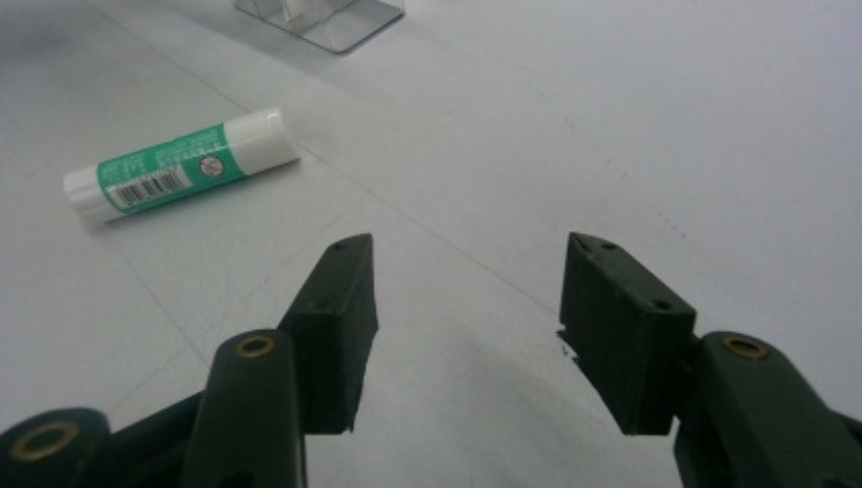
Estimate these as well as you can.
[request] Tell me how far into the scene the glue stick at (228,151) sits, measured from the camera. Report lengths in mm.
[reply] 192
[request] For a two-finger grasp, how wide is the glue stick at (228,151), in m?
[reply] 0.02
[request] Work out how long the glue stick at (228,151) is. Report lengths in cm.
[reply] 9
